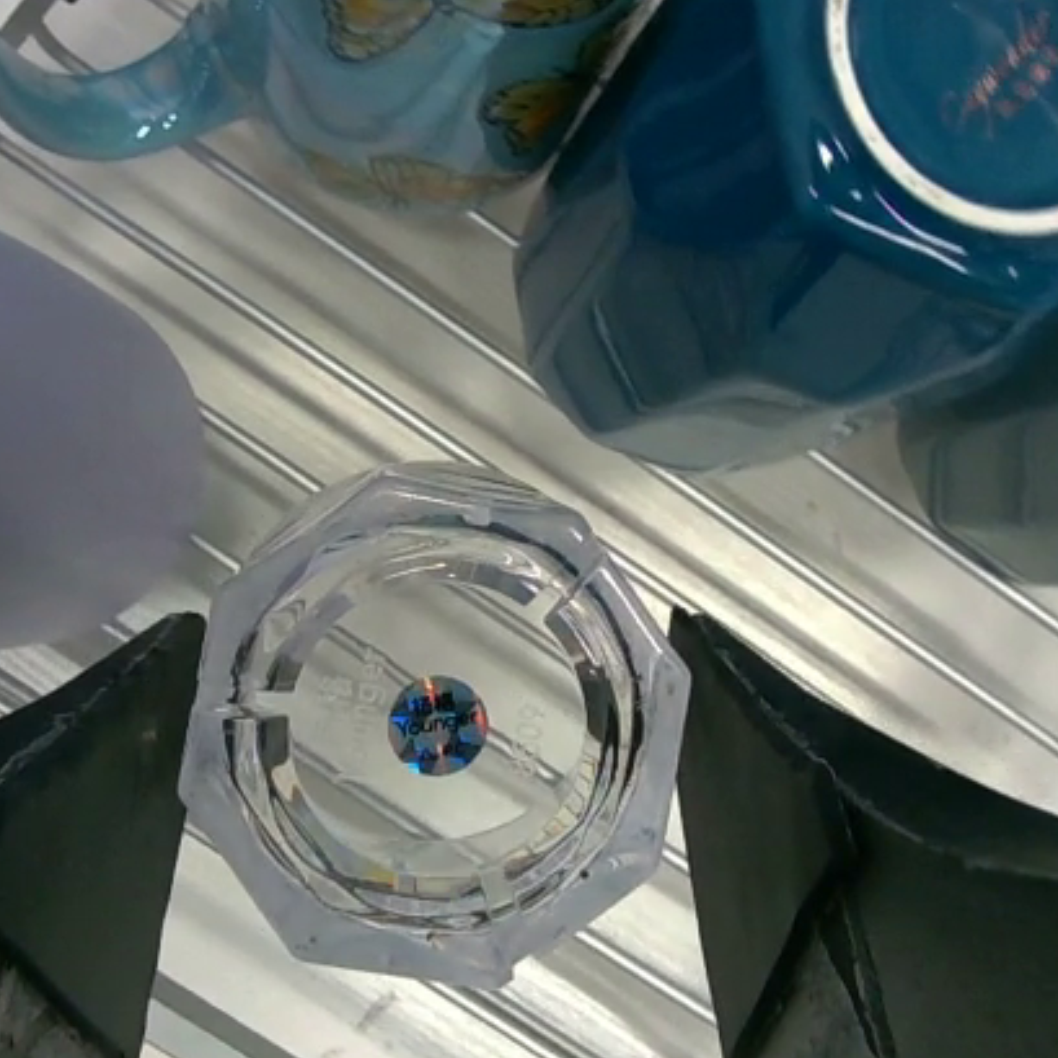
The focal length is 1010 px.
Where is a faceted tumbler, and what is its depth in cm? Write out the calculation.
Pixel: (438, 723)
Edges: (283, 528), (579, 931)
Span in pixels = √((579 − 283)² + (931 − 528)²) = 500 px
Physical span ≈ 6.4 cm
Depth = focal length × physical span / span in pixels = 1010 × 6.4 / 500 = 12.9 cm
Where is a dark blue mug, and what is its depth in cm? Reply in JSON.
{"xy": [898, 115], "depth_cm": 11.5}
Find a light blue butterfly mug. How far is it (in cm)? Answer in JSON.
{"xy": [422, 37], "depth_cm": 14.2}
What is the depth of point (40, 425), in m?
0.13
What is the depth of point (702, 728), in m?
0.13
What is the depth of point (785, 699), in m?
0.11
